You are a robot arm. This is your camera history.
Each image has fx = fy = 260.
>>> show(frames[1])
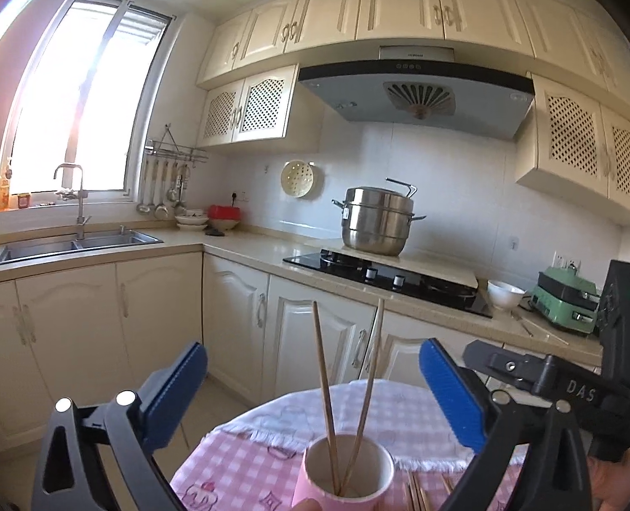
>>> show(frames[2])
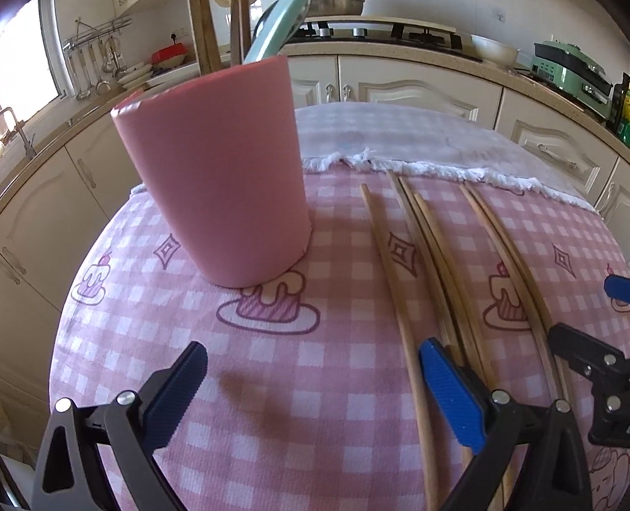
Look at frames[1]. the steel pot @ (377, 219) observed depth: 936mm
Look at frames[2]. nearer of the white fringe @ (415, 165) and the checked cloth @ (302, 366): The checked cloth
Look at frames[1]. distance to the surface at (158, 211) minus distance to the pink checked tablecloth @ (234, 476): 1158mm
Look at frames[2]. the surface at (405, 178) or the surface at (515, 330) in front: The surface at (515, 330)
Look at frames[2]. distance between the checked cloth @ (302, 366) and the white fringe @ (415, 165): 183mm
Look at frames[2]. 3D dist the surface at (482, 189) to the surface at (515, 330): 130mm
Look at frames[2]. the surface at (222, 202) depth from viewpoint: 99mm
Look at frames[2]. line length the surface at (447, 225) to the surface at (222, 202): 142mm
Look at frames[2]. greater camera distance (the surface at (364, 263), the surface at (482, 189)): The surface at (482, 189)
